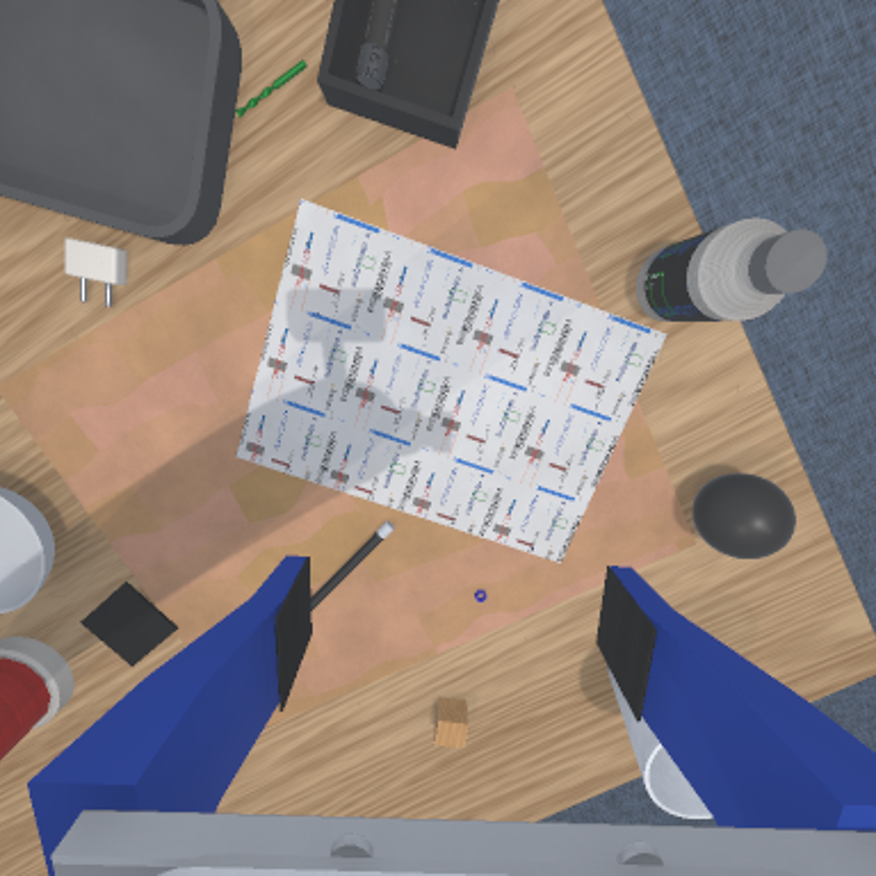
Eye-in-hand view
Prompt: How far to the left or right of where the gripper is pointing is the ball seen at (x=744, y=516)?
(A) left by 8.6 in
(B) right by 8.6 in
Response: (B)

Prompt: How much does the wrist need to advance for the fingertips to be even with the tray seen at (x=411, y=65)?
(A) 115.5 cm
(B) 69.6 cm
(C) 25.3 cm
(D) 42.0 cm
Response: (C)

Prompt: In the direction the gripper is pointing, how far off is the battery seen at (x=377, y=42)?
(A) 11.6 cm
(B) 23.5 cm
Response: (B)

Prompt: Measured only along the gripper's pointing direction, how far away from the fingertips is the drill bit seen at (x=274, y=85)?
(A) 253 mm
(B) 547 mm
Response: (A)

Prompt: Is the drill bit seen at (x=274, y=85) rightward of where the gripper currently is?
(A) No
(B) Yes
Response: (A)

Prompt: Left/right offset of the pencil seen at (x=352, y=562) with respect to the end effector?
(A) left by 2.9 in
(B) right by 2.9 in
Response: (A)

